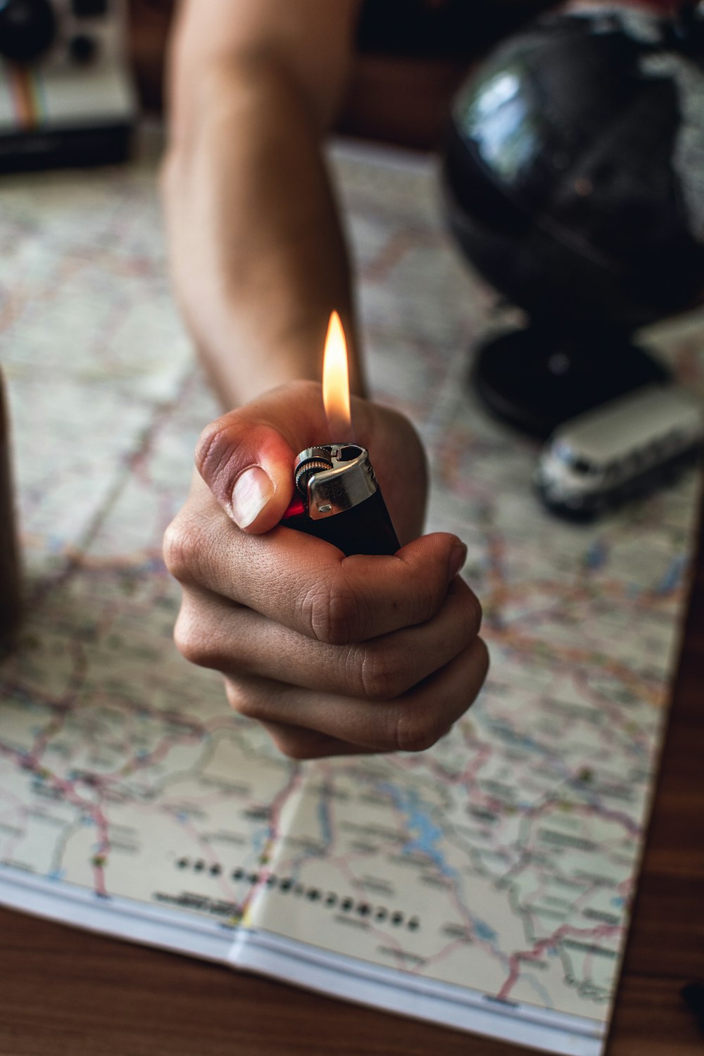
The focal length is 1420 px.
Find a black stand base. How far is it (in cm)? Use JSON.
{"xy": [558, 373], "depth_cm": 64.0}
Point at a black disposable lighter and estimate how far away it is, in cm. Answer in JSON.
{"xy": [341, 500], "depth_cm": 35.2}
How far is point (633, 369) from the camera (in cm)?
65.1
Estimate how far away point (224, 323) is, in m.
0.576
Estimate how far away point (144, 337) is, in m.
0.659
